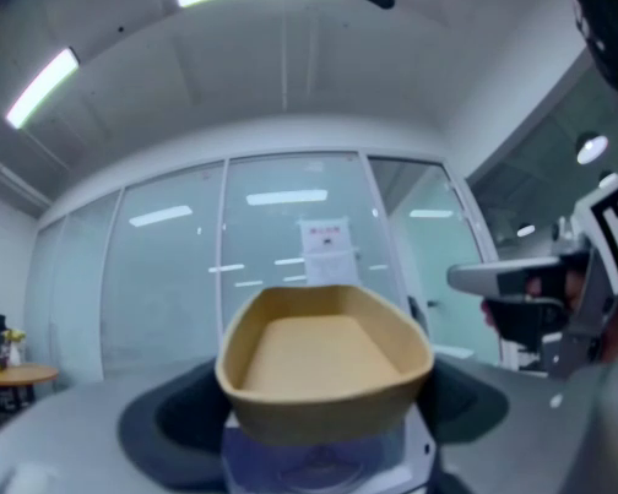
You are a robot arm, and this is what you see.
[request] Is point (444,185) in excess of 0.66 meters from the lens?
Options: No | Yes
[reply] Yes
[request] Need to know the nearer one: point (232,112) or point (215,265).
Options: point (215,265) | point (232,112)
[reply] point (215,265)
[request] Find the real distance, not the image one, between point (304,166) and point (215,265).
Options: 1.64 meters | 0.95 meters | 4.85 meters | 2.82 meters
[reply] 0.95 meters
